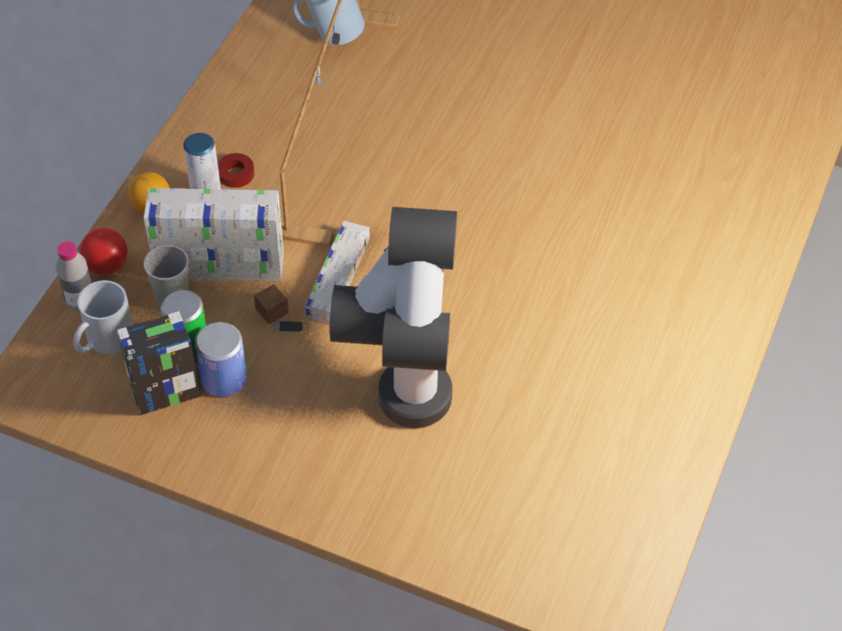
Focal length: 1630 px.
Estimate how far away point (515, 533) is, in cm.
247.8
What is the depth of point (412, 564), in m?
2.444
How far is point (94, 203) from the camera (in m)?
4.045
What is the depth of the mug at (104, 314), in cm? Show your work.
Actual size ≈ 11.7 cm
Edges: (100, 352), (109, 281)
Size in the image = √((109 − 100)² + (352 − 281)²) = 72 px
Distance = focal length × actual size ÷ size in the image = 1630 × 11.7 ÷ 72 = 264.9 cm
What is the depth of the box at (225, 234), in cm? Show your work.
Actual size ≈ 21.9 cm
Edges: (147, 233), (281, 235)
Size in the image = √((281 − 147)² + (235 − 233)²) = 134 px
Distance = focal length × actual size ÷ size in the image = 1630 × 21.9 ÷ 134 = 266.4 cm
